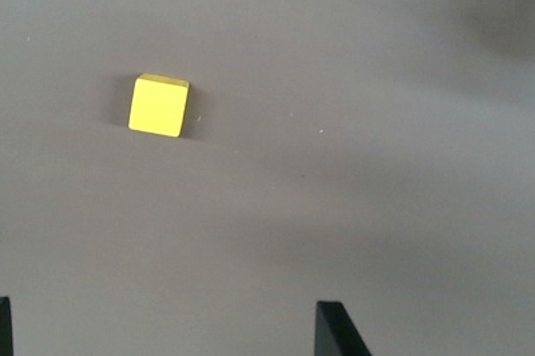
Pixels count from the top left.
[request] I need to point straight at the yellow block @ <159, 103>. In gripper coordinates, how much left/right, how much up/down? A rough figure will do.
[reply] 3 cm to the left, 4 cm up
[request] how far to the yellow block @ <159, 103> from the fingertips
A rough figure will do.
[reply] ~34 cm
